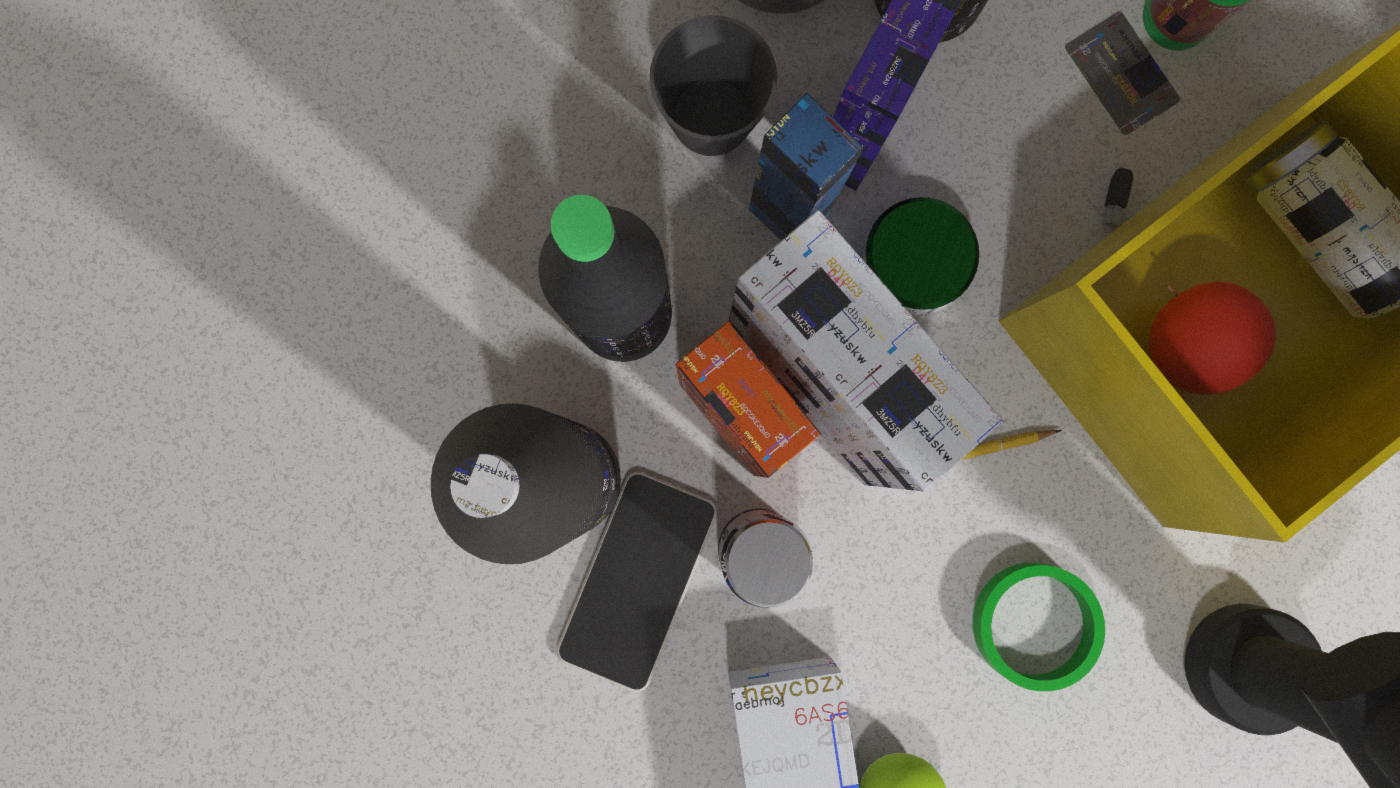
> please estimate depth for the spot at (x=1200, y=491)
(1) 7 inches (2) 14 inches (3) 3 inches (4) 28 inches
(4)
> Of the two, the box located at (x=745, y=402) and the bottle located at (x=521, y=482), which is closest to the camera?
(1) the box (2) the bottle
(2)
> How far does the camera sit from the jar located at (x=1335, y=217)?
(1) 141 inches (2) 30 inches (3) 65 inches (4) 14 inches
(2)
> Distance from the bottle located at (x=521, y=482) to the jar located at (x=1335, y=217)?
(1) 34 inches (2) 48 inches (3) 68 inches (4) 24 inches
(4)
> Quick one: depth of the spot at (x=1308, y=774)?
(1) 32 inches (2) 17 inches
(1)
